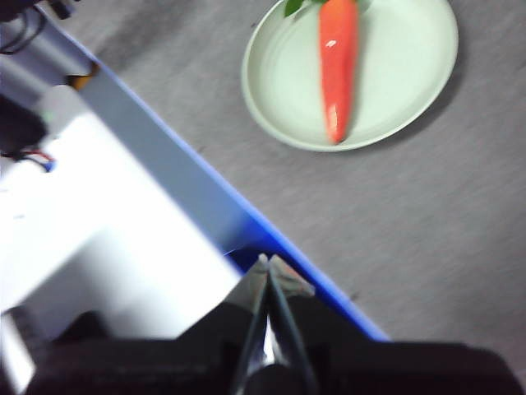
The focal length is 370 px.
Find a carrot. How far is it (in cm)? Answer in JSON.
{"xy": [339, 14], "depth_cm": 35.0}
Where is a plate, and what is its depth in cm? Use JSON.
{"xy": [408, 36], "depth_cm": 36.2}
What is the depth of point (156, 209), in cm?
39.2
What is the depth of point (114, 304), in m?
0.373
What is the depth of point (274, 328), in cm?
11.0
